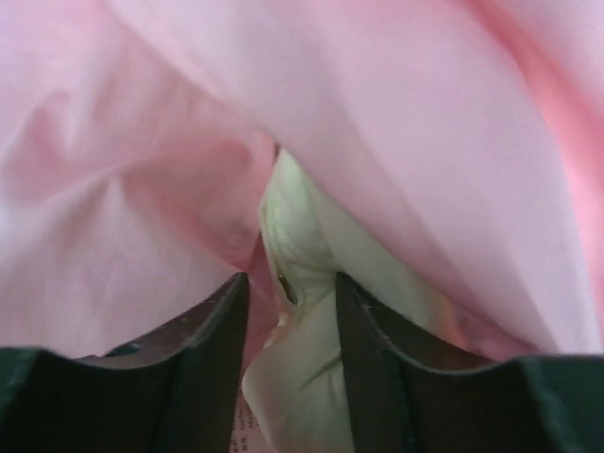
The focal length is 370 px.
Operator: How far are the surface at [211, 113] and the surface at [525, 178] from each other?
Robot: Approximately 12.8 centimeters
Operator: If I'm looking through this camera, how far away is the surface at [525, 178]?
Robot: Approximately 12.8 centimeters
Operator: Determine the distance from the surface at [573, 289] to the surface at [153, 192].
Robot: Approximately 17.1 centimeters
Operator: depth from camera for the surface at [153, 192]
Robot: Approximately 16.7 centimeters
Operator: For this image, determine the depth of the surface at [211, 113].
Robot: Approximately 16.4 centimeters
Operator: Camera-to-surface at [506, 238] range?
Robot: Approximately 12.8 centimeters
